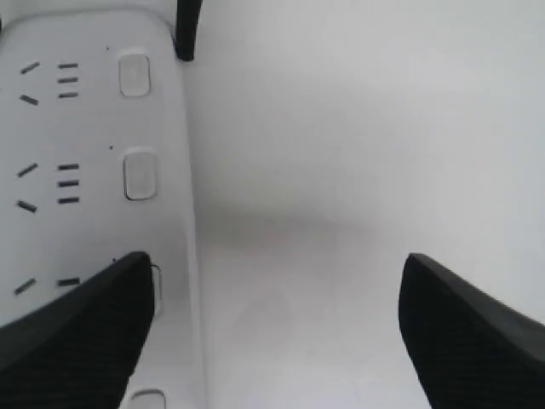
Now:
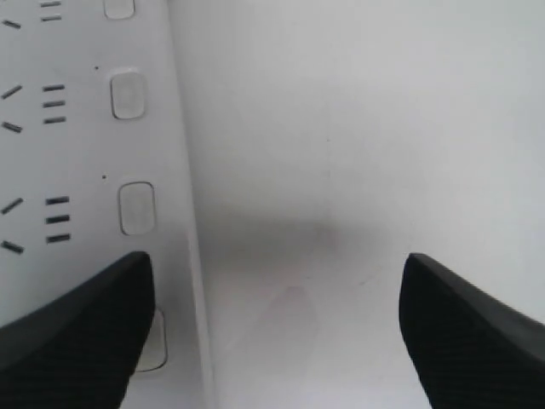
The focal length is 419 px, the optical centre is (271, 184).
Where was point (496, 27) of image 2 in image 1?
[501, 99]
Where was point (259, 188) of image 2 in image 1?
[264, 258]
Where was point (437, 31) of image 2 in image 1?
[442, 102]
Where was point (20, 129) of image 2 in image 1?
[35, 209]
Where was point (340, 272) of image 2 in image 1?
[342, 346]
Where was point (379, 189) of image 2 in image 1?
[382, 261]
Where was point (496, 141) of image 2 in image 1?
[498, 215]
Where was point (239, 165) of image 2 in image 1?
[246, 234]
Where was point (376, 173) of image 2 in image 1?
[380, 245]
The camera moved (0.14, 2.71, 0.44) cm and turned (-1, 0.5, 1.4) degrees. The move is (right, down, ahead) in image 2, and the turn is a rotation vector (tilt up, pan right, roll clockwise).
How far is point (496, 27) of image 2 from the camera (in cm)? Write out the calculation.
In image 1: (501, 99)
Lens distortion: small
Corrected for the turn = (501, 99) rotated by (1, -0.5, -1.4) degrees = (495, 86)
Shift in y = 86 - 27 = 59 px
Pixels from centre = 86 - 184 = -98 px
Depth = (focal length * move down - pixels from centre * move ahead) / shift = (419 * 2.71 - (-98) * 0.44) / 59 = (1135.49 - (-43.12)) / 59 = 1178.61 / 59 = 20.0 cm
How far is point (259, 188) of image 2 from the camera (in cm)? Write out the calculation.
In image 1: (264, 258)
Lens distortion: small
Corrected for the turn = (264, 258) rotated by (1, -0.5, -1.4) degrees = (262, 251)
Shift in y = 251 - 188 = 63 px
Pixels from centre = 251 - 184 = 67 px
Depth = (focal length * move down - pixels from centre * move ahead) / shift = (419 * 2.71 - 67 * 0.44) / 63 = (1135.49 - 29.48) / 63 = 1106.01 / 63 = 17.6 cm
